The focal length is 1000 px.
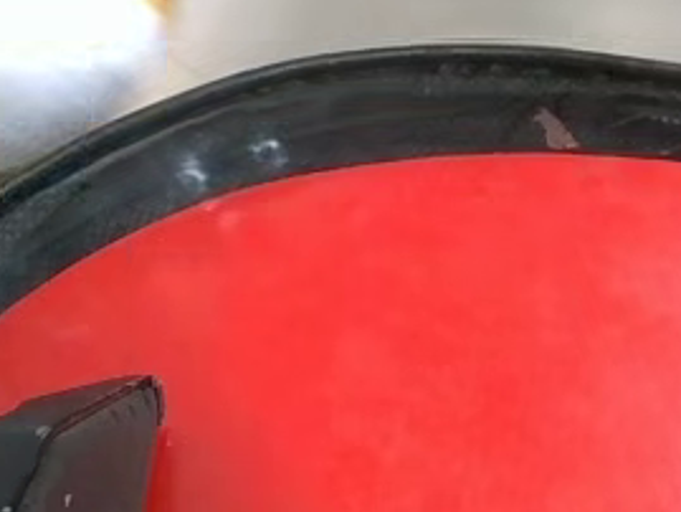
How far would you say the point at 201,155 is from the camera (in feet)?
0.460

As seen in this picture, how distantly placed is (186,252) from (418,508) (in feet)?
0.151

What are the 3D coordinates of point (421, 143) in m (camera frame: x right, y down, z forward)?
(0.011, -0.015, 0.138)

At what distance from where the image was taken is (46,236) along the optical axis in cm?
13.4

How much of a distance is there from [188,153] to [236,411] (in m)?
0.044

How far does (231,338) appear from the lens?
0.118 m

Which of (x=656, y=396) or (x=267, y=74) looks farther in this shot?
(x=267, y=74)

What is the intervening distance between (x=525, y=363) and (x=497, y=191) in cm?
2.8

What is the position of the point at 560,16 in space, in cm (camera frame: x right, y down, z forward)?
(4.7, -5.1, 21.3)

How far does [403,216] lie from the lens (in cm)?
12.9

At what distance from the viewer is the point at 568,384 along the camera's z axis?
4.30 inches

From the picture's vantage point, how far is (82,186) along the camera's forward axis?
0.455 ft

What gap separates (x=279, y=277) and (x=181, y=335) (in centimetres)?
1.4

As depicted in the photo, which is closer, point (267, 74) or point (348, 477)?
point (348, 477)

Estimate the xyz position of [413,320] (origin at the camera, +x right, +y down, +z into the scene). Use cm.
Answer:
(0.9, 0.8, 11.7)

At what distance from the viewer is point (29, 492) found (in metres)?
0.070

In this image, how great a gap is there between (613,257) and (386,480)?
0.041 m

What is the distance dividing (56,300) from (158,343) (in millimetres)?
16

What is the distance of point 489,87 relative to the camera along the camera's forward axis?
0.144 m

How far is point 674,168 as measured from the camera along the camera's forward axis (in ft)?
0.430
